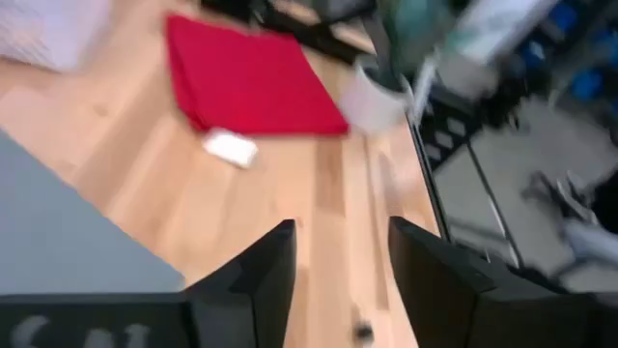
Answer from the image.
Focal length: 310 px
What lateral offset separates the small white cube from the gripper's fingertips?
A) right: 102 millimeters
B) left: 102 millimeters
B) left: 102 millimeters
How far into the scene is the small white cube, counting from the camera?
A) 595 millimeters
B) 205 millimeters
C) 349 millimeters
C) 349 millimeters
